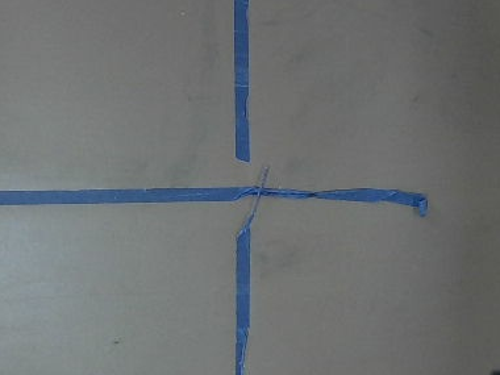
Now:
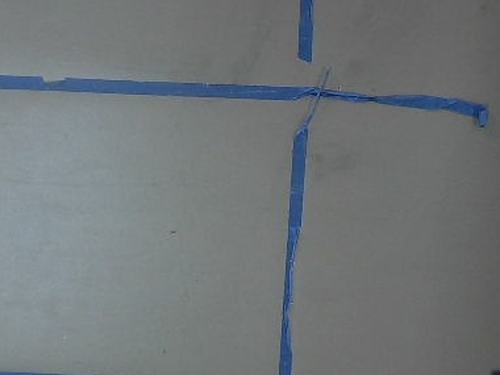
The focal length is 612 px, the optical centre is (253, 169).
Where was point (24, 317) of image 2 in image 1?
out of view
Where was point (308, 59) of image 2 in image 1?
[246, 159]
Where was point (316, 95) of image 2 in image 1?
[256, 194]
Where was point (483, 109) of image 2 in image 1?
[422, 199]
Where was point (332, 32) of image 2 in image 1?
[268, 131]
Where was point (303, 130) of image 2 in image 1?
[245, 230]
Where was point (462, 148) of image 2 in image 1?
[405, 237]
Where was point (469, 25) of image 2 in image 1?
[402, 118]
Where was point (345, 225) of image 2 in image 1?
[294, 323]
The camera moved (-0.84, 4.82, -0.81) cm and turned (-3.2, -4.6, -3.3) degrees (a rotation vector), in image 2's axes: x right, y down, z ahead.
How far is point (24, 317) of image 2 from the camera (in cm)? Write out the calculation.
Match in image 1: out of view, so can't triangulate
Estimated depth ≈ 48.3 cm
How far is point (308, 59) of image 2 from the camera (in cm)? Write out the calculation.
Match in image 1: (246, 159)
Lens distortion: small
With the camera's turn undone = (246, 159) rotated by (3.2, 4.6, 3.3) degrees = (297, 126)
Shift in y = 126 - 59 = 67 px
Pixels from centre = 126 - 169 = -43 px
Depth = (focal length * move down - pixels from centre * move ahead) / shift = (612 * 4.82 - (-43) * (-0.81)) / 67 = (2949.84 - 34.83) / 67 = 2915.01 / 67 = 43.5 cm
